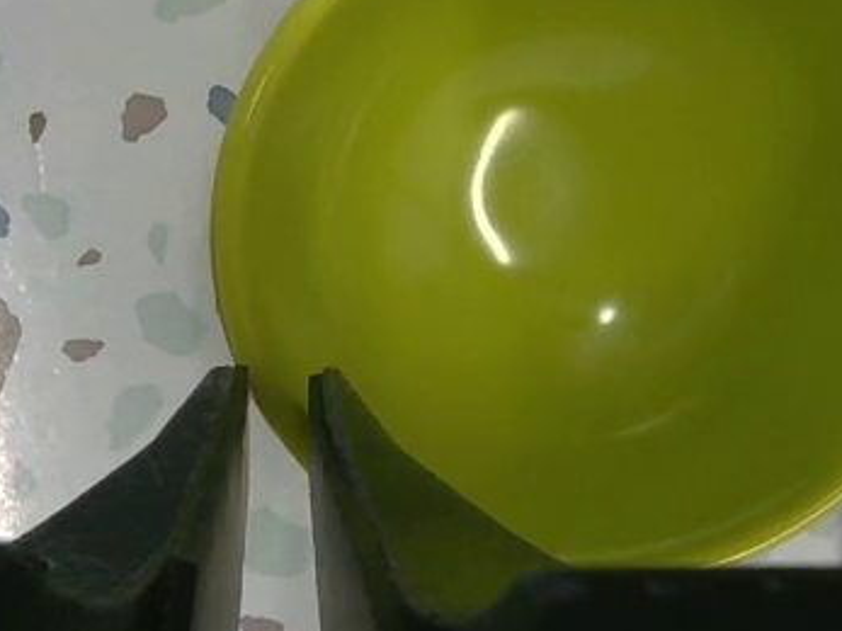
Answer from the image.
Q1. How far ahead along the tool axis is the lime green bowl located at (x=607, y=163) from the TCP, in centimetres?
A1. 4.4 cm

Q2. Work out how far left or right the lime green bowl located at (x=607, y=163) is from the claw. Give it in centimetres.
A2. Right: 6.0 cm

